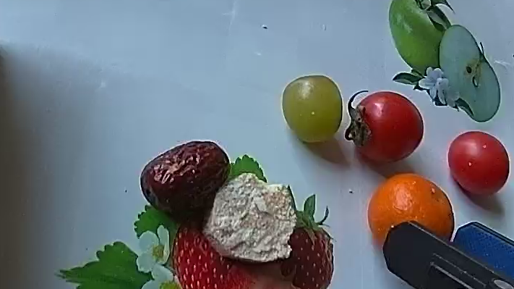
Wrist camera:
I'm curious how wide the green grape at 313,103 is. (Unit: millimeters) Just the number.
23
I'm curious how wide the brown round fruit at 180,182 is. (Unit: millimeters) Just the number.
22
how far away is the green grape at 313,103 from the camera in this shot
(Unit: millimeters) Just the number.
163
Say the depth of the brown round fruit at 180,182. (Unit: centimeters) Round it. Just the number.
14
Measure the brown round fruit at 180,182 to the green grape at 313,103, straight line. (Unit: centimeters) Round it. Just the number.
6
